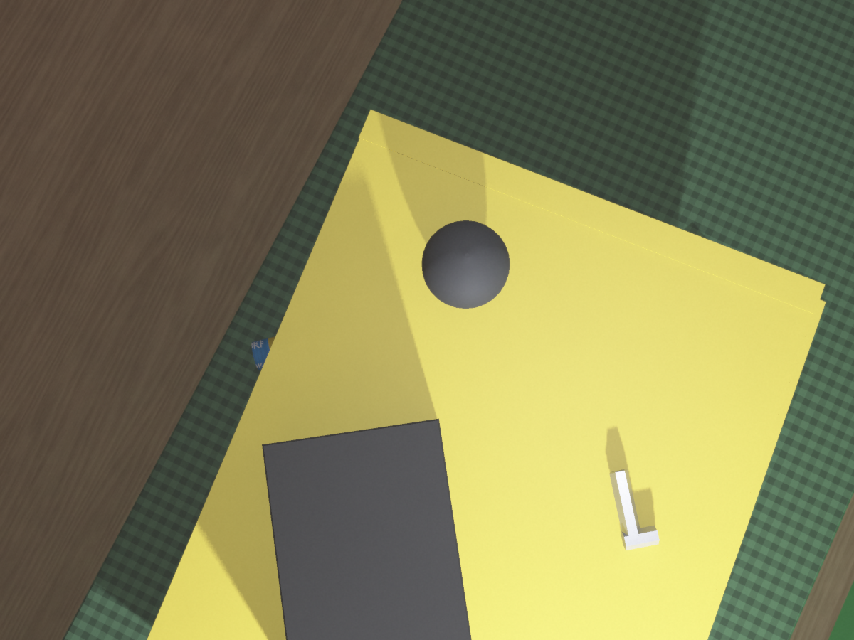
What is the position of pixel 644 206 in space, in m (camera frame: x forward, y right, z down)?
(0.954, 0.199, -0.104)

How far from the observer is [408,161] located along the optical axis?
552mm

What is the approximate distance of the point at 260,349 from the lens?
2.986 feet

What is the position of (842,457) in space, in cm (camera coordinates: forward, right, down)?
(92.2, 36.8, 12.2)

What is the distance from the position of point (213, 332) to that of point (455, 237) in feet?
3.60

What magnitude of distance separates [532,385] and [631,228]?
0.321ft

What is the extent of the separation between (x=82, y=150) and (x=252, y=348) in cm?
82.2

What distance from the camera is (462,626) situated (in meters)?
0.48

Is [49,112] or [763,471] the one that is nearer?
[763,471]

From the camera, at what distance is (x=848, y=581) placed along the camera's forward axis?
4.906ft

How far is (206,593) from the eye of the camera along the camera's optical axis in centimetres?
52.1

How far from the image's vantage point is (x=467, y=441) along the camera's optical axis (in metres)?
0.53

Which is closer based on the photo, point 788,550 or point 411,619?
point 411,619

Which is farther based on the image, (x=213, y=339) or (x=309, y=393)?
(x=213, y=339)

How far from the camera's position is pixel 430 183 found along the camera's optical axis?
55.0 centimetres

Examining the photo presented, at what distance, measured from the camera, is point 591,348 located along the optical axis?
53.8cm

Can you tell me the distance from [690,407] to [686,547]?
0.07 m
